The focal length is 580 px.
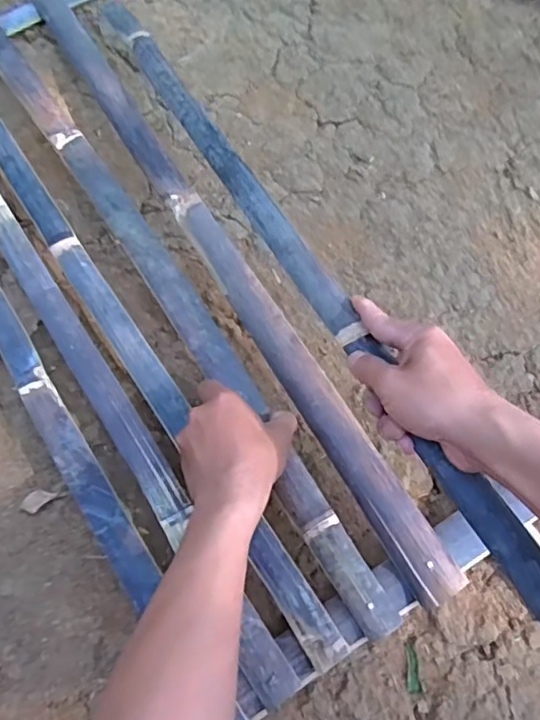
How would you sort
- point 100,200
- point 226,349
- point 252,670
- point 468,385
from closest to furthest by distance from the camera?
1. point 468,385
2. point 252,670
3. point 226,349
4. point 100,200

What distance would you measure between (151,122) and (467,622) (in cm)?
67.6

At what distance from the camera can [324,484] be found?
0.55m

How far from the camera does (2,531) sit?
0.55 m

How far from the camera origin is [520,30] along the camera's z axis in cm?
80.1

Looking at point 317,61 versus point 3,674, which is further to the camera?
point 317,61

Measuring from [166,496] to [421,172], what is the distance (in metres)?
0.49

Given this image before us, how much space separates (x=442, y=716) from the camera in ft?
1.54

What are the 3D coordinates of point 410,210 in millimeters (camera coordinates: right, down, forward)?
(167, -177, 693)

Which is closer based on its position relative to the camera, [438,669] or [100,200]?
[438,669]

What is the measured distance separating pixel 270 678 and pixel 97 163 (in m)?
0.57

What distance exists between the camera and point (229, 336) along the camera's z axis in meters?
0.64

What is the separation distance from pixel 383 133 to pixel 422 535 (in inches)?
19.87

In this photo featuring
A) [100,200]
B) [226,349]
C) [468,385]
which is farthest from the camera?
[100,200]

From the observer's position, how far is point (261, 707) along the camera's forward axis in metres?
0.46

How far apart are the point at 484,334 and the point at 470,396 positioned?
285 millimetres

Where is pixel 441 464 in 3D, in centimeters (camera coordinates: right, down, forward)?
(12.1, 7.4, 40.5)

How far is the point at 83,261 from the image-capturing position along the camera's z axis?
62.4 centimetres

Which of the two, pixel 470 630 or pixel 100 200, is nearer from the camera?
pixel 470 630

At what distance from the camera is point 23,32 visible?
31.77 inches

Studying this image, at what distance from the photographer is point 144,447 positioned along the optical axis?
0.54 metres

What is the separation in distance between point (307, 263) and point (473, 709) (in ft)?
1.31

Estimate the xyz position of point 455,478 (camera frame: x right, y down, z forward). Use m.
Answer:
(0.129, 0.082, 0.398)
